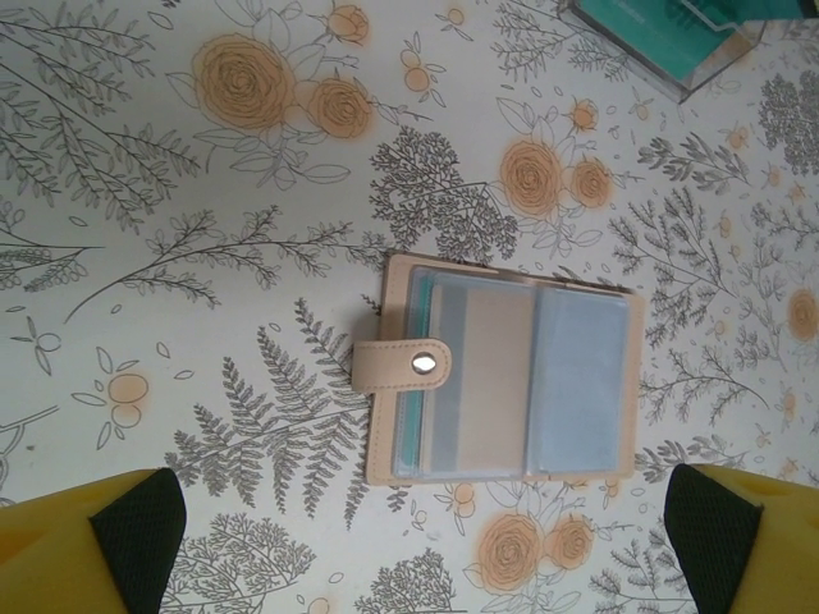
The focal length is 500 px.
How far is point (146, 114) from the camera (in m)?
0.188
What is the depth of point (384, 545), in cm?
22.5
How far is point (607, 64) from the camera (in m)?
0.289
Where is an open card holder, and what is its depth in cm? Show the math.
Location: (506, 371)
Edge pixels: (487, 480), (502, 269)
Apparent span = √((502 - 487)² + (480 - 269)²) = 212 px
Physical span ≈ 10.4 cm
Distance = focal length × physical span / apparent span = 500 × 10.4 / 212 = 24.5 cm
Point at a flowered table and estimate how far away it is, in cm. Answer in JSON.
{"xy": [192, 256], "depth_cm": 19.4}
